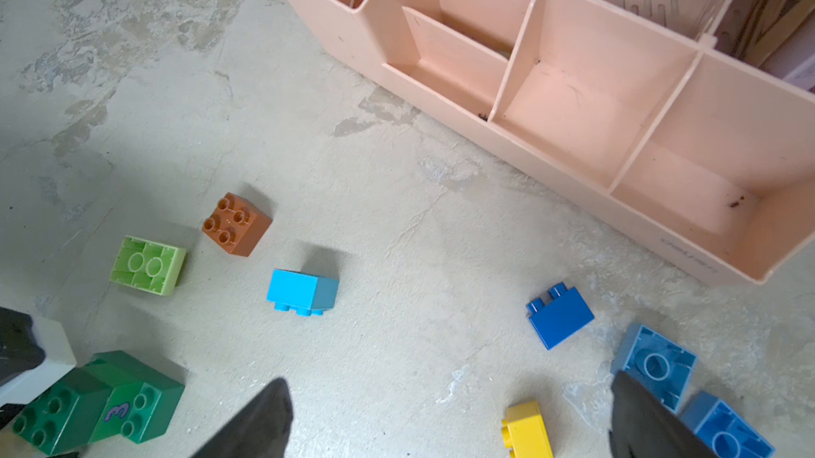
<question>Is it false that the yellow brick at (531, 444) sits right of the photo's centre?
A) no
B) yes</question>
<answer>A</answer>
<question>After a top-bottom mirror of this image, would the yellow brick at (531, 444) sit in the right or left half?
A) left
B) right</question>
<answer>B</answer>
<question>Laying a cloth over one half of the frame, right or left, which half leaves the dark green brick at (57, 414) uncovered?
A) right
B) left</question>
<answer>A</answer>
